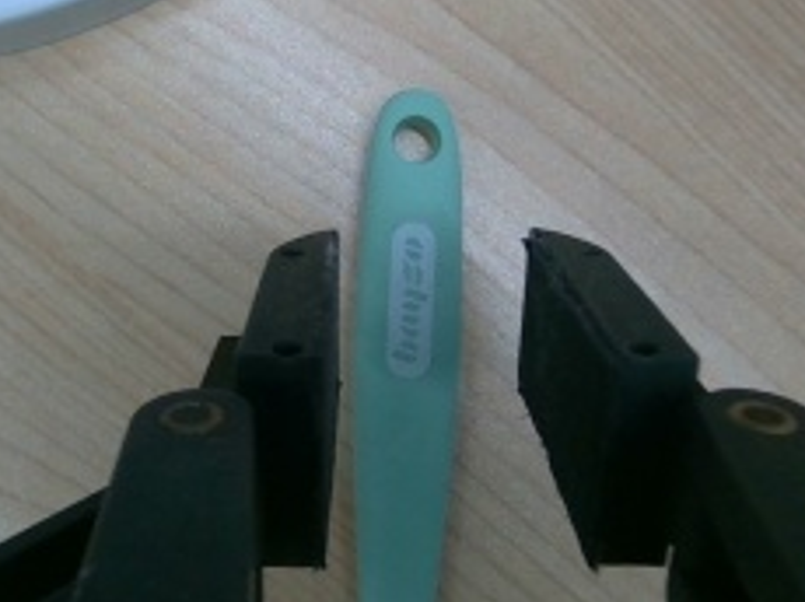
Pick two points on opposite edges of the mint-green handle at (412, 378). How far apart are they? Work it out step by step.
Actual size: about 1.7 cm
Opposite edges: (355, 378), (456, 378)
Apparent size = 456 - 355 = 101 px
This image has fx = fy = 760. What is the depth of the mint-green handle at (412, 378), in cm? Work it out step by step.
Depth = focal length * actual size / apparent size = 760 * 1.7 / 101 = 12.8 cm
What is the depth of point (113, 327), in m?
0.13
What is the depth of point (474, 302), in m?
0.13
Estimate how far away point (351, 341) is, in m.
0.13
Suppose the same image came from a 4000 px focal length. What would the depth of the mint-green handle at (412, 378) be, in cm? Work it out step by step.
Depth = focal length * actual size / apparent size = 4000 * 1.7 / 101 = 67.3 cm
